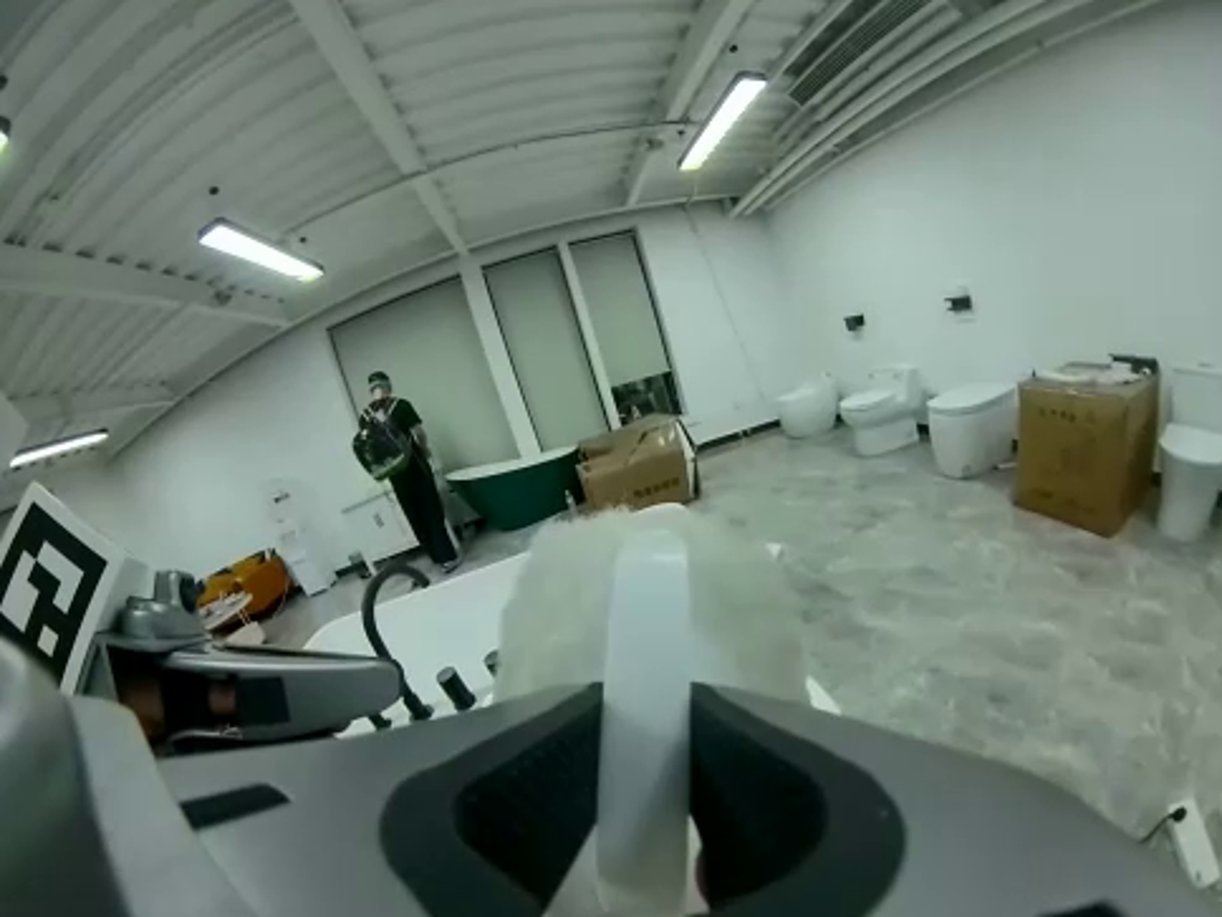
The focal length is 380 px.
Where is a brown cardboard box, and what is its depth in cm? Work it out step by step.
Position in the image: (634, 468)
Endpoints: (578, 473), (693, 455)
Size in the image = √((693 - 578)² + (473 - 455)²) = 116 px
Physical size ≈ 85.4 cm
Depth = focal length × physical size / size in the image = 380 × 85.4 / 116 = 279.8 cm
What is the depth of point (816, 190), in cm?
289.0
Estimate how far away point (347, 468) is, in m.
3.285
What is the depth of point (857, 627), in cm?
128.3
